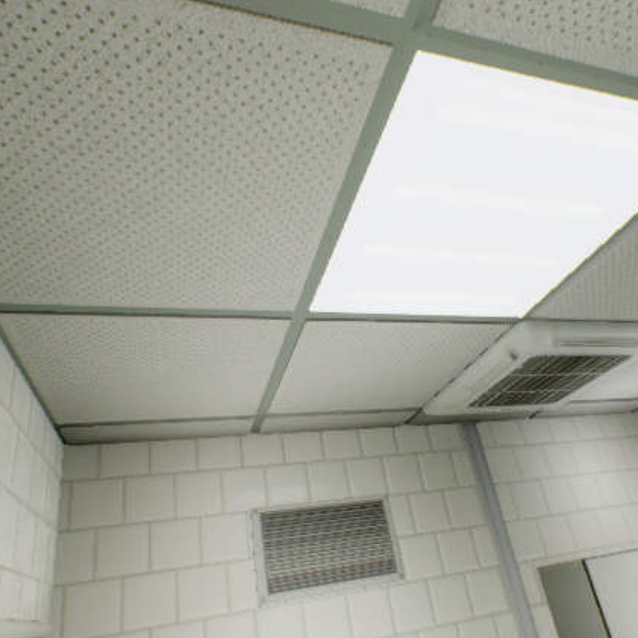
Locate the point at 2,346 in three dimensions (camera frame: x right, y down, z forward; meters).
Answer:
(-1.08, 0.11, 1.72)

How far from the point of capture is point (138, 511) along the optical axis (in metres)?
2.48

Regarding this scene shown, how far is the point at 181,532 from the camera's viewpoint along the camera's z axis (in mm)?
2470

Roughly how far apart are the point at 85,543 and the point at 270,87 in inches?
90.3

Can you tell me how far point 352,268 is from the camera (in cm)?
163

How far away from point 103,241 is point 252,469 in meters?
1.76

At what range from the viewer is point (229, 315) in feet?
5.83

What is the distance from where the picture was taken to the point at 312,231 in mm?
1450

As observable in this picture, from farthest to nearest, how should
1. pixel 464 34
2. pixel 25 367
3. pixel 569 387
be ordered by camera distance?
pixel 569 387, pixel 25 367, pixel 464 34

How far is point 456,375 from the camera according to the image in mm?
2525

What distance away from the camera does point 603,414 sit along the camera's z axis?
143 inches

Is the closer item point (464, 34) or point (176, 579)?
point (464, 34)

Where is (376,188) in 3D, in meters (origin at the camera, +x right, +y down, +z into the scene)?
(0.16, -0.34, 1.35)

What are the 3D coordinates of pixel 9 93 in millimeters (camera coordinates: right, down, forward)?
(-586, -421, 1018)

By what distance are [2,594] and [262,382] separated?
4.01ft

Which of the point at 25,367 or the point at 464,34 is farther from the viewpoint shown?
the point at 25,367

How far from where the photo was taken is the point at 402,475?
2953 mm

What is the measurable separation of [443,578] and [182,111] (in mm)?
2699

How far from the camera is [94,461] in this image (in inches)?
101

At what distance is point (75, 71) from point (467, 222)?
1057 mm

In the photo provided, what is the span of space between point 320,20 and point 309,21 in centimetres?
2

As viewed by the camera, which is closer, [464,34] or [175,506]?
[464,34]

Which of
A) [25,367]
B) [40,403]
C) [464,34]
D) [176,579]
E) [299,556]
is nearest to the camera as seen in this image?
[464,34]
